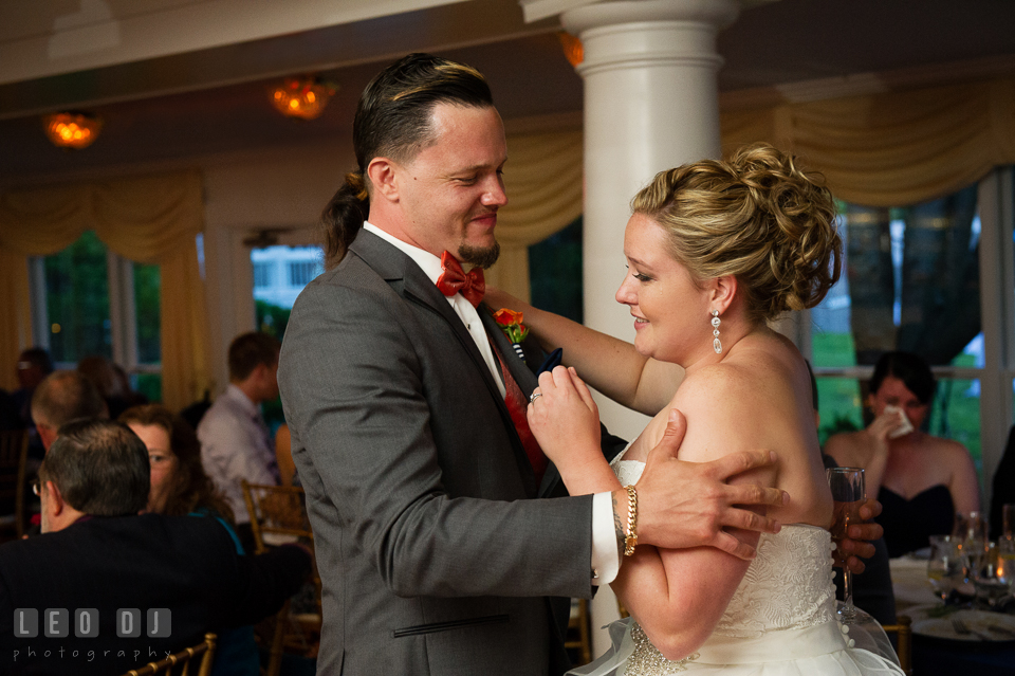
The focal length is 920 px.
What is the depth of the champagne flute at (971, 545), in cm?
260.7
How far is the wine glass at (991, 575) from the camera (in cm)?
252.5
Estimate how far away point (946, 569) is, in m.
2.598
